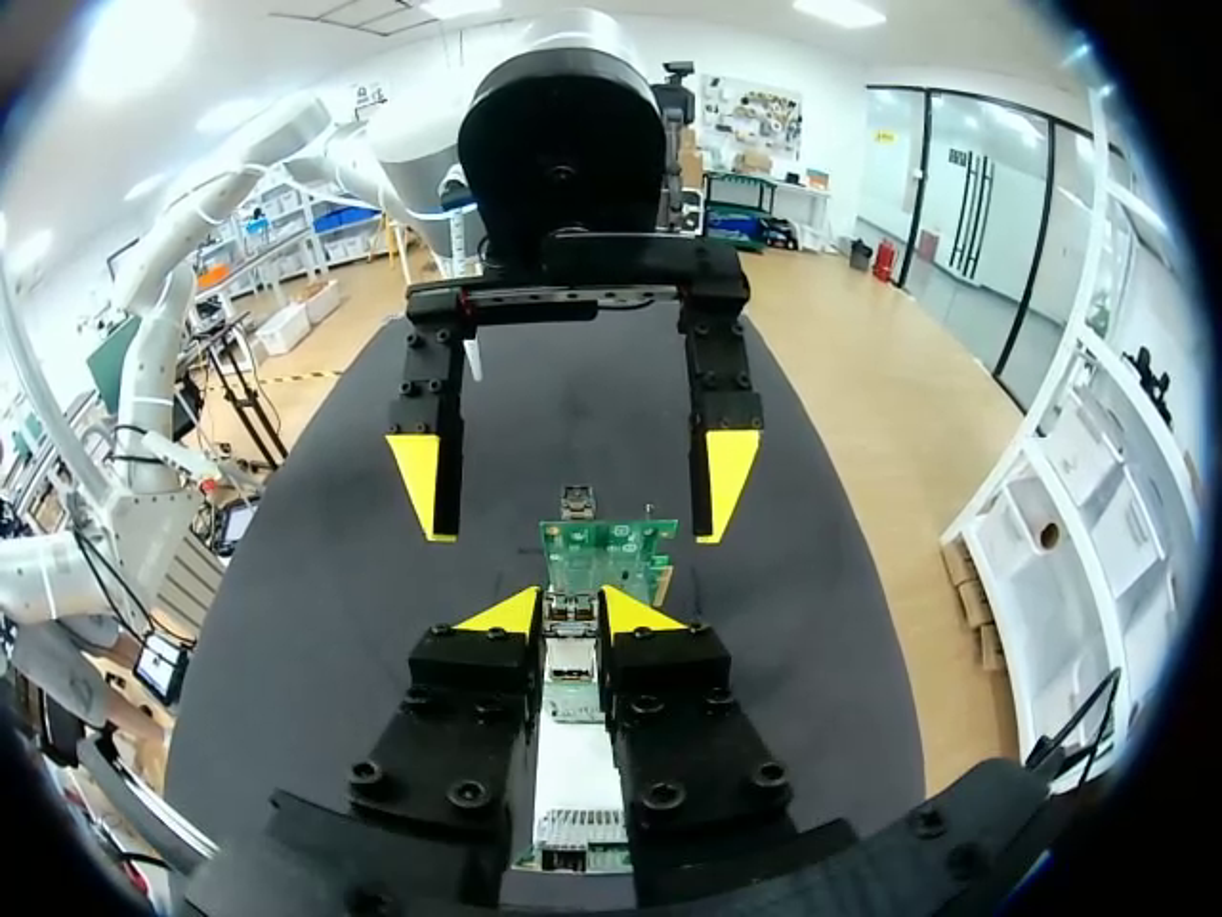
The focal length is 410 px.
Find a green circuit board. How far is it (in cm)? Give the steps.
Pixel: (592, 554)
Opposite edges: (547, 562), (669, 562)
Apparent size = 669 - 547 = 122 px
True size ≈ 6.5 cm
Depth = focal length × true size / apparent size = 410 × 6.5 / 122 = 21.8 cm
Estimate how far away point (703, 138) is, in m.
3.013
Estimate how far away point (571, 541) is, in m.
0.194
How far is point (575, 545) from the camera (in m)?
0.195
